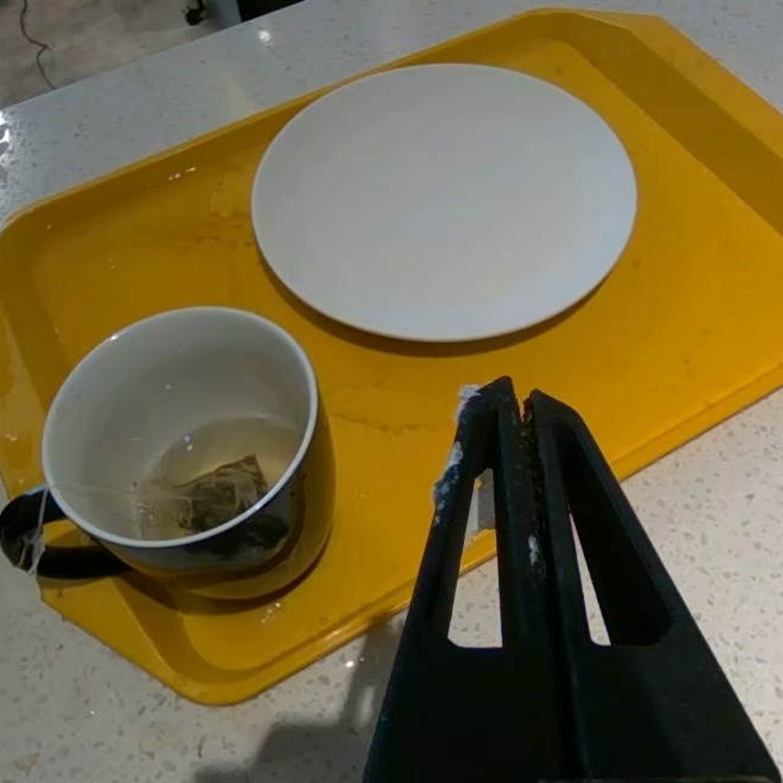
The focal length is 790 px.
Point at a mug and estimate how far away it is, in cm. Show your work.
Pixel: (204, 367)
Endpoints: (158, 579), (192, 307)
Size in pixels = sqrt((192 - 158)^2 + (579 - 307)^2) = 274 px
Physical size ≈ 9.5 cm
Distance = focal length * physical size / size in pixels = 790 * 9.5 / 274 = 27.4 cm
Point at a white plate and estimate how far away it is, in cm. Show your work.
Pixel: (444, 196)
Endpoints: (252, 203), (636, 203)
Size in pixels = 636 - 252 = 384 px
Physical size ≈ 20.1 cm
Distance = focal length * physical size / size in pixels = 790 * 20.1 / 384 = 41.4 cm
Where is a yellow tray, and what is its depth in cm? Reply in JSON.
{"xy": [742, 291], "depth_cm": 40.3}
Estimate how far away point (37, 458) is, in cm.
32.9
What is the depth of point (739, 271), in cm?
41.0
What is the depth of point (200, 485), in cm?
31.3
